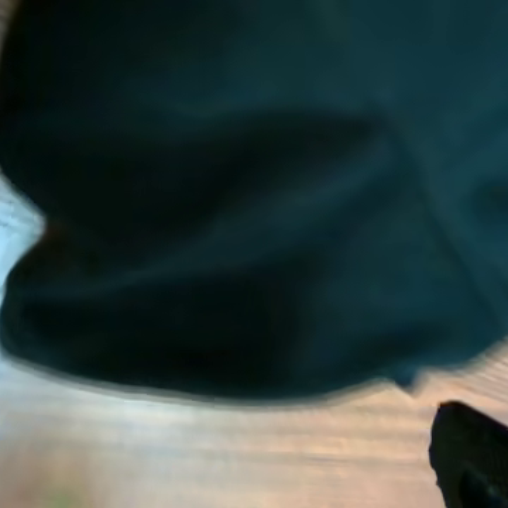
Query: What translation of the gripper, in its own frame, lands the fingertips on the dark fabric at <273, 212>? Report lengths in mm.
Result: 17 millimetres right; 25 millimetres up; 54 millimetres forward
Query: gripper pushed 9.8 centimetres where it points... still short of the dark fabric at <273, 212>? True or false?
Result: false
